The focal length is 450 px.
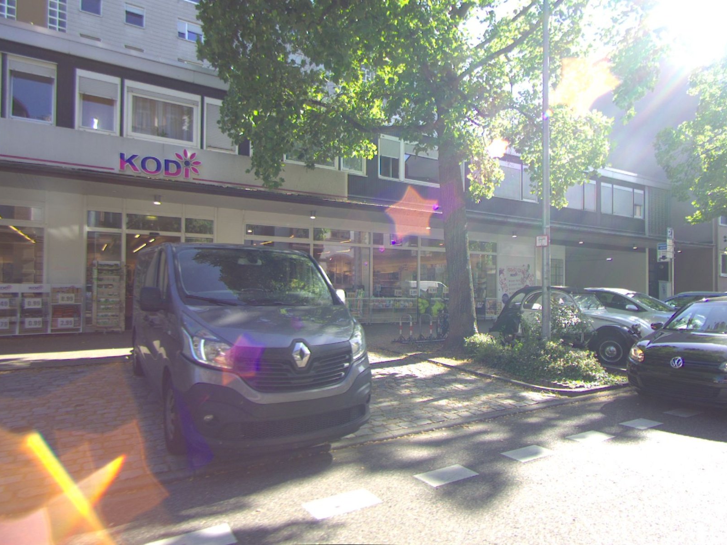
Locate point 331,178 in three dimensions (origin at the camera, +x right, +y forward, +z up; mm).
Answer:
(-922, 12752, 2565)

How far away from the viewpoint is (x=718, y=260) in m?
27.1

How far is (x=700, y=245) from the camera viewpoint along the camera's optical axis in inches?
1010

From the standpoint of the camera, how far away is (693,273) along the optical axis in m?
25.9

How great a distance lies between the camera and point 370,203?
1341 cm

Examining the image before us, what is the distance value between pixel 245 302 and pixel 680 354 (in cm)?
535

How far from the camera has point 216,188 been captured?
432 inches

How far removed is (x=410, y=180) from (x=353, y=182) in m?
2.53

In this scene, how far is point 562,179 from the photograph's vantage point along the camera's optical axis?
34.3ft

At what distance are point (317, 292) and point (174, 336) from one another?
1707mm

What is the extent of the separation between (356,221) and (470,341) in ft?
24.0

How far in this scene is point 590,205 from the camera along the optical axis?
76.2 feet

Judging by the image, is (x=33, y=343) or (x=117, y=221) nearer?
(x=33, y=343)

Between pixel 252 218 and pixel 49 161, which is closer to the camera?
pixel 49 161

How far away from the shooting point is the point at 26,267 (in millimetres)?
10573

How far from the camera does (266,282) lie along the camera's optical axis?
5915 mm

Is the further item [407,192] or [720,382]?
[407,192]

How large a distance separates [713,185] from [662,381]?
1606 centimetres

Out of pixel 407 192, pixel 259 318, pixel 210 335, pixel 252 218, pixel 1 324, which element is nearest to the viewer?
pixel 210 335

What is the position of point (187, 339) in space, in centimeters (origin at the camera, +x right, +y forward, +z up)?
(-145, 362, -53)

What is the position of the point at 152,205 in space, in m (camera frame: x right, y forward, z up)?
(-5.77, 12.04, 1.75)

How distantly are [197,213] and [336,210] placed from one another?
4128 millimetres

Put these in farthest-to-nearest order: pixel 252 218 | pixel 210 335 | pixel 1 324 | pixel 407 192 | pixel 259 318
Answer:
pixel 407 192
pixel 252 218
pixel 1 324
pixel 259 318
pixel 210 335
